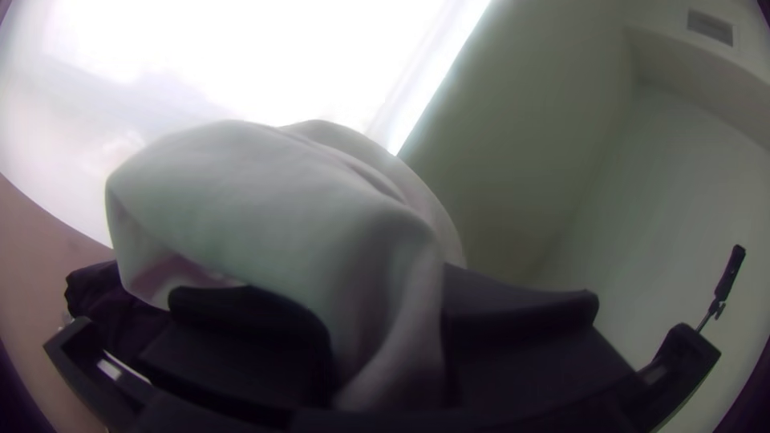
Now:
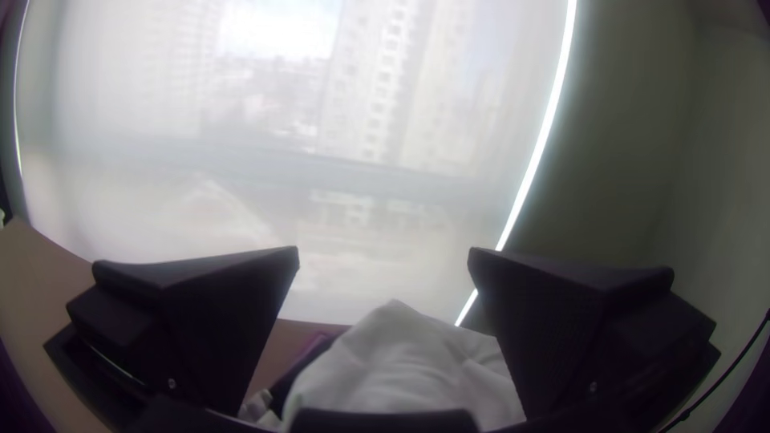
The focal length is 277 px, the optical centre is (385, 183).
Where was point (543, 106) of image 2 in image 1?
[404, 115]
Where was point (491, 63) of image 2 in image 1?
[353, 62]
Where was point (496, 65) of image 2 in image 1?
[359, 65]
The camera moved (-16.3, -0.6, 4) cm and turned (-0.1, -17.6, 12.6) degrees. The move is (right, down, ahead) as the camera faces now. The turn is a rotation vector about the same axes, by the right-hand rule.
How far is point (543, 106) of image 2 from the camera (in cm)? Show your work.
In image 1: (404, 115)
Lens distortion: too large to triangulate
Depth ~ 51.6 cm
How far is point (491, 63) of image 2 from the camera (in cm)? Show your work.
In image 1: (353, 62)
Lens distortion: too large to triangulate
Depth ~ 47.0 cm
